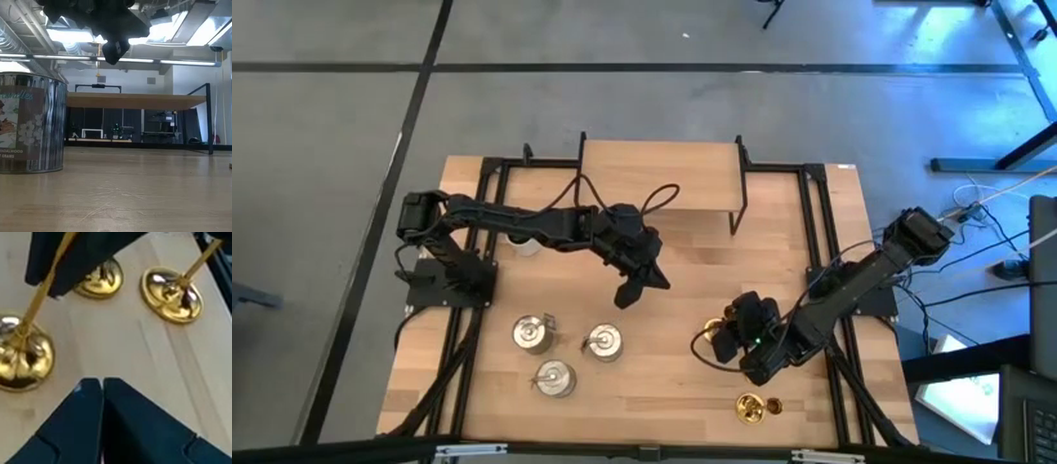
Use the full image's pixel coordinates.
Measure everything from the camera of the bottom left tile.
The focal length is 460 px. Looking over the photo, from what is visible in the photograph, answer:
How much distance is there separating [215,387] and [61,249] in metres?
0.226

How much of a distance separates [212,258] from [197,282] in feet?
0.173

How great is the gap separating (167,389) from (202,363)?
0.183 ft

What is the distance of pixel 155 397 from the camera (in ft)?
1.260

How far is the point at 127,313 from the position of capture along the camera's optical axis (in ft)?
1.384

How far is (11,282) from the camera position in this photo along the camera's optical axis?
0.378 metres

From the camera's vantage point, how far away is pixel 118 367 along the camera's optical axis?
0.383m

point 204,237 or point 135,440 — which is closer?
point 135,440

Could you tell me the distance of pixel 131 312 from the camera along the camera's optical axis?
42.5 centimetres

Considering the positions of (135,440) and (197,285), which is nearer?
(135,440)

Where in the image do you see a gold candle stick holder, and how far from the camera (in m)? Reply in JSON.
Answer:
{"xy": [50, 271], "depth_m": 0.267}

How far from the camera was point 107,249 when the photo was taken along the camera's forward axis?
26.9 centimetres

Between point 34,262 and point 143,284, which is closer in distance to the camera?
point 34,262

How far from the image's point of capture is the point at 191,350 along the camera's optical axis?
0.434 metres

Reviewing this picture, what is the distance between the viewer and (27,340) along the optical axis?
337 millimetres

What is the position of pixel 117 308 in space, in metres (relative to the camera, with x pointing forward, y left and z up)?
(0.419, 0.000, 0.036)

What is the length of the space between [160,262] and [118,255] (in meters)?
0.049

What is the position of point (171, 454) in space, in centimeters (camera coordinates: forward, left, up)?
(7.0, -0.8, -1.6)
